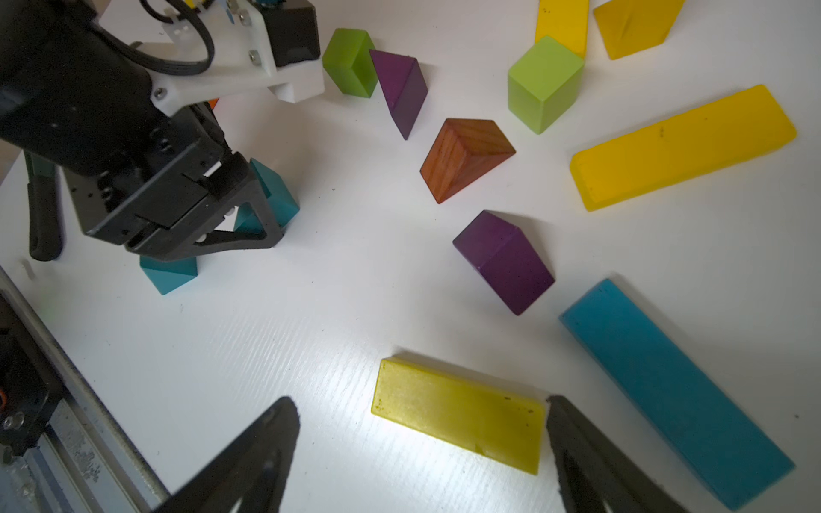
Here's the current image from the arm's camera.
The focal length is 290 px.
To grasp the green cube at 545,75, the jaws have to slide right.
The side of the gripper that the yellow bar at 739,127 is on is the right.
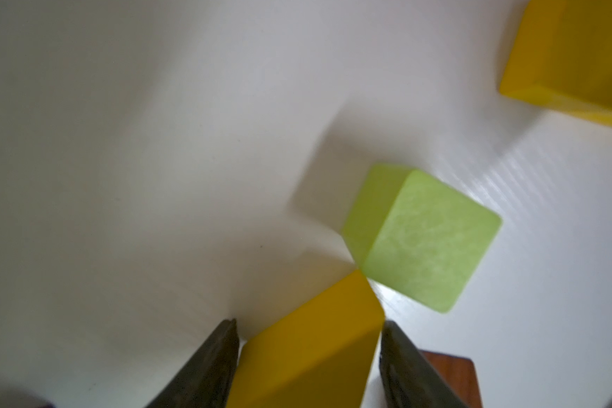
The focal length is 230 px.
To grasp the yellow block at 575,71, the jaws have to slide right.
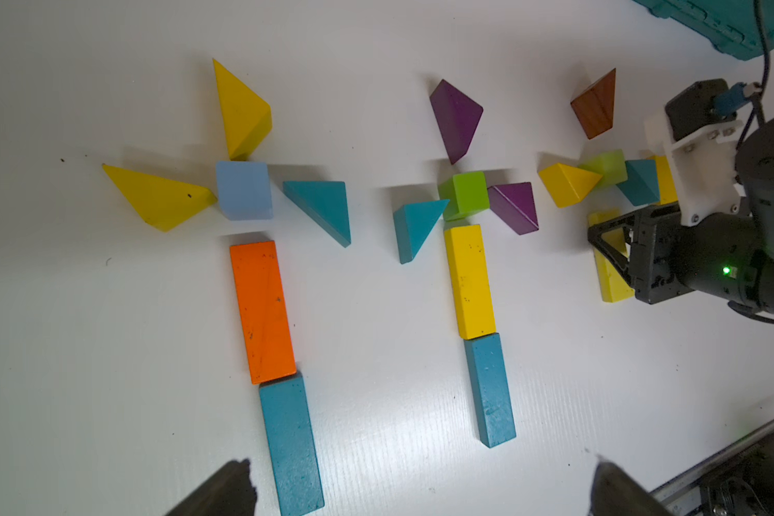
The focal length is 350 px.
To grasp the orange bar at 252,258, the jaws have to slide left.
